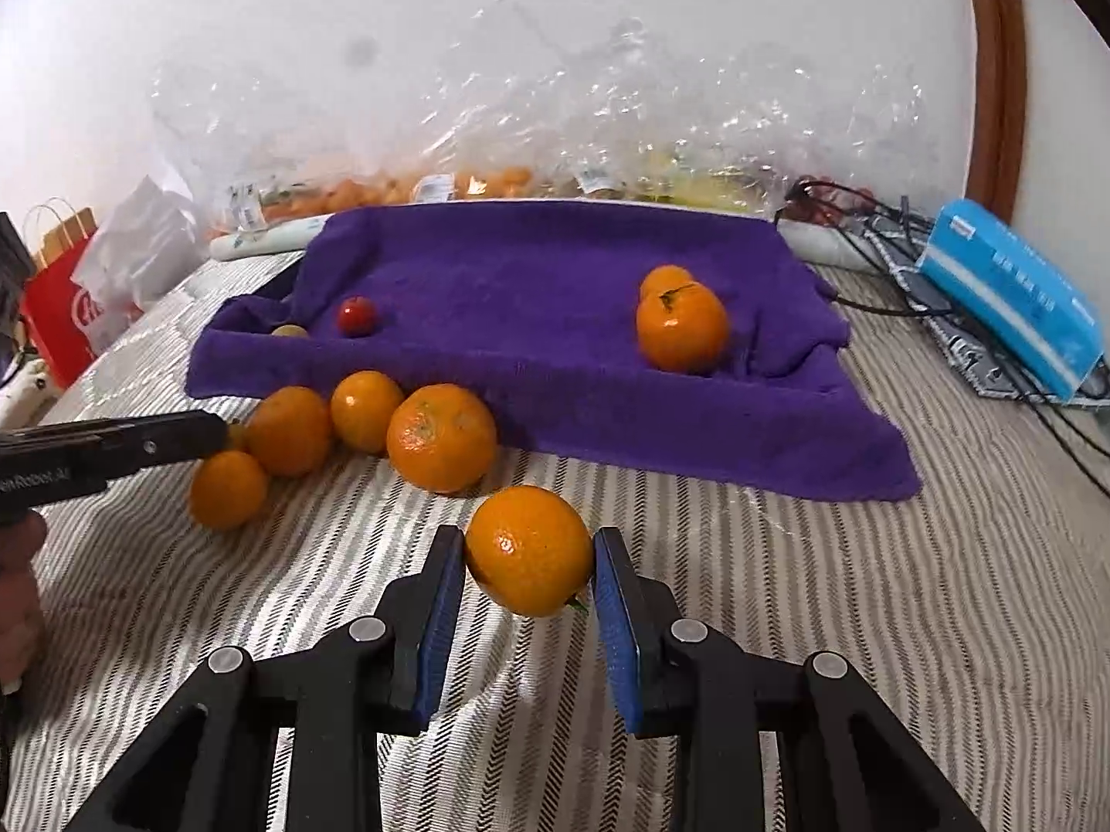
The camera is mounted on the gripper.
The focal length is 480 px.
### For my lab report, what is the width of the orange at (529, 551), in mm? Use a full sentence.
The real-world width of the orange at (529, 551) is close to 31 mm.

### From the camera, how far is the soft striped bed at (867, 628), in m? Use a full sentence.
Relative to the camera, the soft striped bed at (867, 628) sits at a depth of 0.118 m.

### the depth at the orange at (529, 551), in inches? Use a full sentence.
The z-distance from the camera to the orange at (529, 551) is 4.0 in.

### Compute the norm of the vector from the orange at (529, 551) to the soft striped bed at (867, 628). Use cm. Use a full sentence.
Measured in 3D, the distance from the orange at (529, 551) to the soft striped bed at (867, 628) is 12.1 cm.

